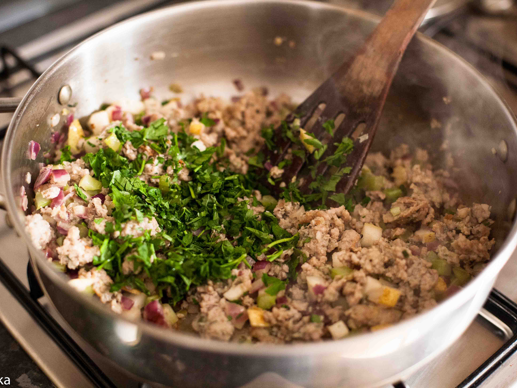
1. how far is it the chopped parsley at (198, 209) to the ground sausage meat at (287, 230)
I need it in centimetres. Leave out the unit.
5
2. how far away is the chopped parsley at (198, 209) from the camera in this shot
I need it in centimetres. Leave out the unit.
34
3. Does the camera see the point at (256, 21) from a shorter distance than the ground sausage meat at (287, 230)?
No
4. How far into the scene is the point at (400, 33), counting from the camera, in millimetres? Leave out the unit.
348
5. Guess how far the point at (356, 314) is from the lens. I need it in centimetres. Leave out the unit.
29
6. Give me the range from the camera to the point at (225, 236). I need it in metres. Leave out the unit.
0.33
